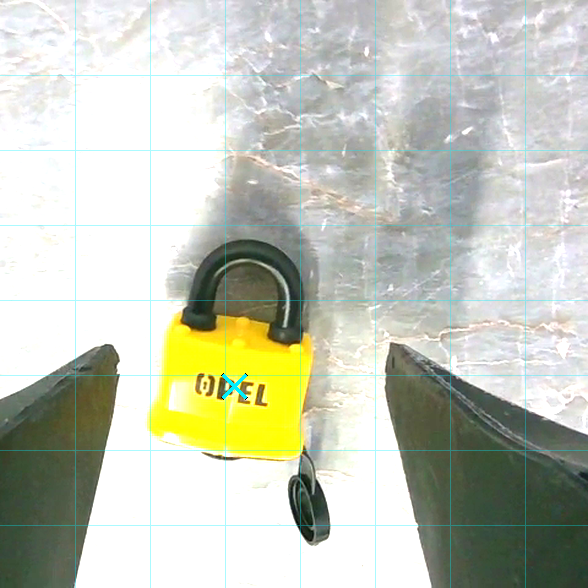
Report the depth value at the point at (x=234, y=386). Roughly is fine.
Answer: About 153 mm
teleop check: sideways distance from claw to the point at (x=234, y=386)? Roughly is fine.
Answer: 5 mm left
